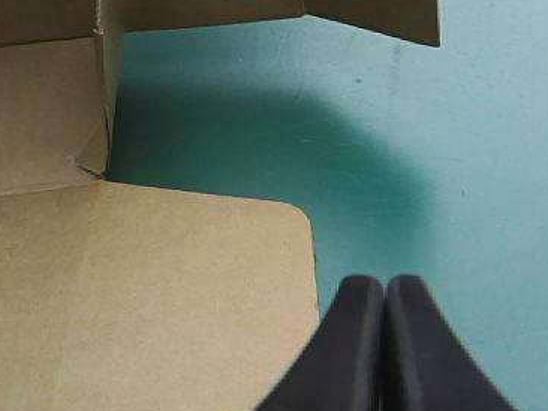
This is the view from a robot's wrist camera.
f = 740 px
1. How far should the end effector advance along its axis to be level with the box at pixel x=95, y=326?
Roughly 145 mm.
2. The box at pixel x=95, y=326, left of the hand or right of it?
Hmm, left.
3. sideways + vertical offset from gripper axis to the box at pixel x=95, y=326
Go 112 mm to the left and 102 mm down.
